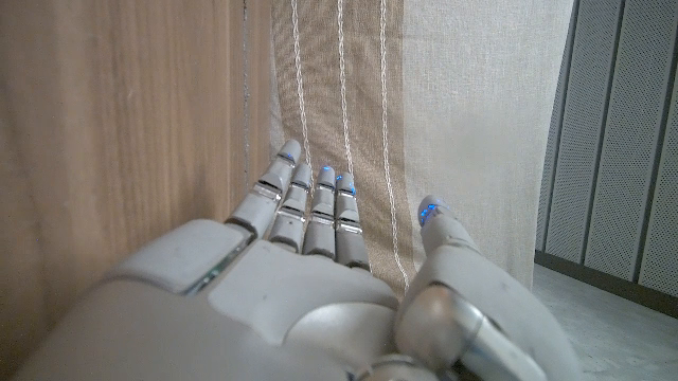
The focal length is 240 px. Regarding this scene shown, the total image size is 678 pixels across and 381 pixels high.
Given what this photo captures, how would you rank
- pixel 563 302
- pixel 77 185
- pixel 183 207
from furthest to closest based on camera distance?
pixel 563 302 > pixel 183 207 > pixel 77 185

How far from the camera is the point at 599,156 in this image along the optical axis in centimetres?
108.5

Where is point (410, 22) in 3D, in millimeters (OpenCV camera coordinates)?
(167, -403, 587)

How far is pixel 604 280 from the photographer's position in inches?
43.42

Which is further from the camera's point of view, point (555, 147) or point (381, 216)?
point (555, 147)

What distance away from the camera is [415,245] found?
688mm

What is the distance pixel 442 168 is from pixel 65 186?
70.3cm

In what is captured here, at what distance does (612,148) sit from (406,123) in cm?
110.2

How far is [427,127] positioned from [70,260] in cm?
67.5

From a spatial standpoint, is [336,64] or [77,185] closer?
[77,185]

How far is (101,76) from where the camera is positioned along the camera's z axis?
3.46 inches

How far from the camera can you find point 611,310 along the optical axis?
93.1 cm

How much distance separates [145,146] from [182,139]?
0.039 meters

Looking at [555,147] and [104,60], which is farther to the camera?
[555,147]

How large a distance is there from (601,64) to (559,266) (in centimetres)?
91.9

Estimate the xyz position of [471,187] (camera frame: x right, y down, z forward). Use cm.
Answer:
(37.8, -3.0, 69.5)

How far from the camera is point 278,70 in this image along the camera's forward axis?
552mm

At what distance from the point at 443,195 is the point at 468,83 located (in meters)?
0.287

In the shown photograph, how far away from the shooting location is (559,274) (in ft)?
4.124

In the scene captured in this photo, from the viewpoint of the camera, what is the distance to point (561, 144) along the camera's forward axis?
1210 mm

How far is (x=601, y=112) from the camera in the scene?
42.18 inches

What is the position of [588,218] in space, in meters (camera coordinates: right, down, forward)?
(1.177, 0.087, 1.137)

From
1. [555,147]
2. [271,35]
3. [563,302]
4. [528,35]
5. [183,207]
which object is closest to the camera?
[183,207]
